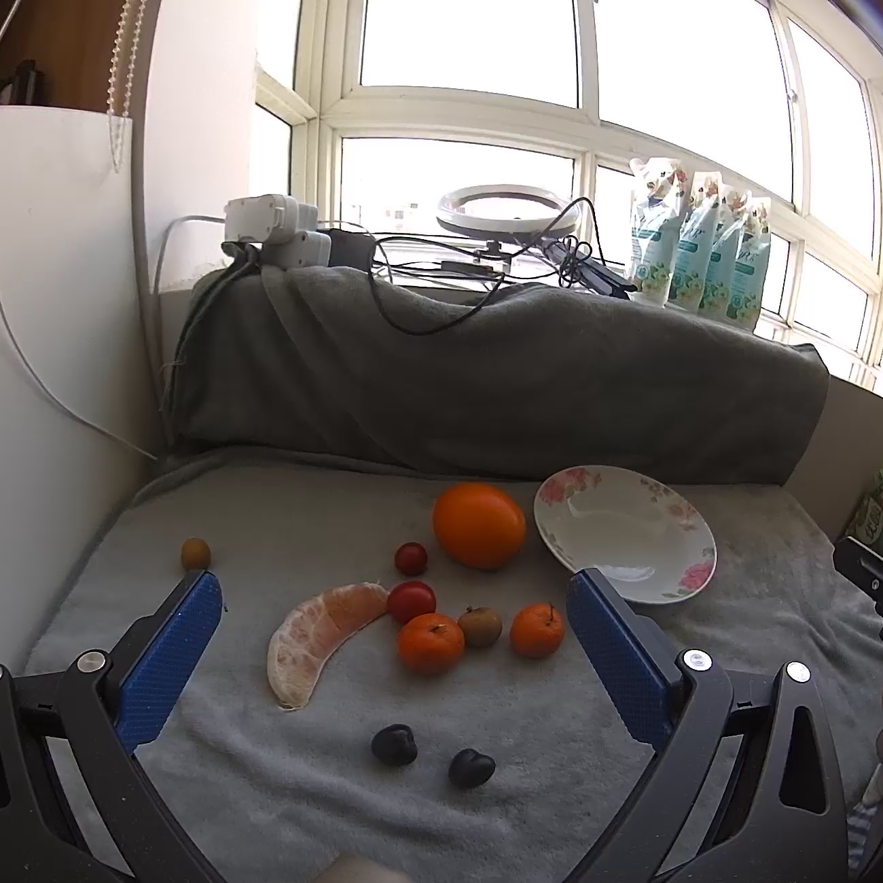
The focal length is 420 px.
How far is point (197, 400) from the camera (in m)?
0.386
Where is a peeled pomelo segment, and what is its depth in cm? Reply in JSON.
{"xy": [316, 634], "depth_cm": 24.7}
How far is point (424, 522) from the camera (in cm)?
36.3
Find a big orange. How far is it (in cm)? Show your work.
Position in the image: (478, 524)
Edges: (434, 503), (522, 547)
Span in pixels = sqrt((522 - 434)^2 + (547 - 503)^2) = 98 px
True span ≈ 7.6 cm
Depth = focal length * true span / span in pixels = 420 * 7.6 / 98 = 32.6 cm
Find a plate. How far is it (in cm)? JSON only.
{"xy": [606, 524], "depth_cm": 35.3}
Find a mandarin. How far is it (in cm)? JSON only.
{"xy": [430, 642], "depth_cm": 22.8}
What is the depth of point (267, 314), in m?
0.360
